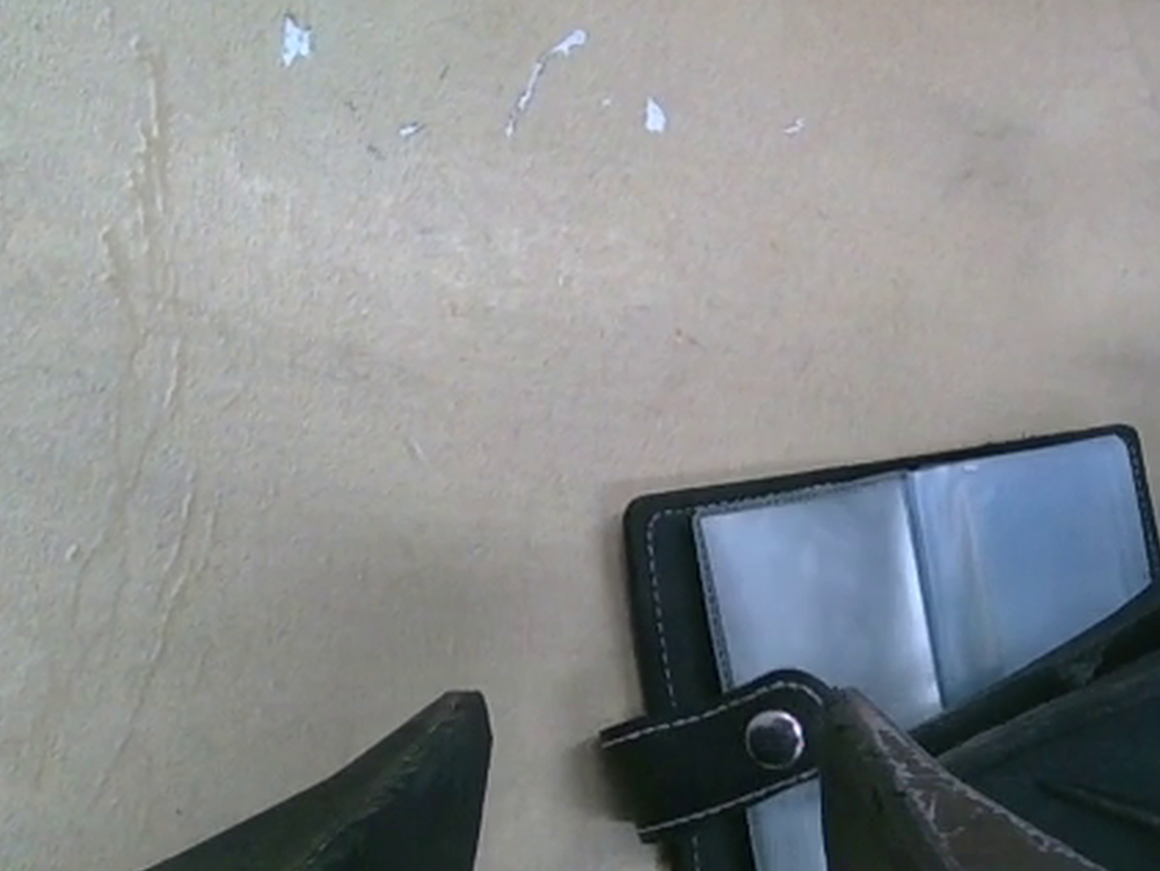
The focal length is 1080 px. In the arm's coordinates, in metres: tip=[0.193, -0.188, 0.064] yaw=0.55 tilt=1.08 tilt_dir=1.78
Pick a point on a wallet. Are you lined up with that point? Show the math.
Wallet: pixel (907, 580)
Going straight down, the gripper lands at: (505, 711)
Offset right in the picture ≈ 0.089 m
Offset up in the picture ≈ 0.028 m
Picture right, in the arm's axes = (cos(yaw), sin(yaw)) = (cos(0.55), sin(0.55)) = (0.853, 0.523)
Picture up, in the arm's axes = (-sin(yaw), cos(yaw)) = (-0.523, 0.853)
Move = offset right × picture right + offset up × picture up = 0.089 × (0.853, 0.523) + 0.028 × (-0.523, 0.853) = (0.061, 0.070) m
New position = tip + move = (0.193, -0.188) + (0.061, 0.070) = (0.254, -0.118) m
Distance to move = √(0.061² + 0.070²) = 0.093 m
Lined up (within 0.02 m)? 0.093 ≥ 0.02, so no
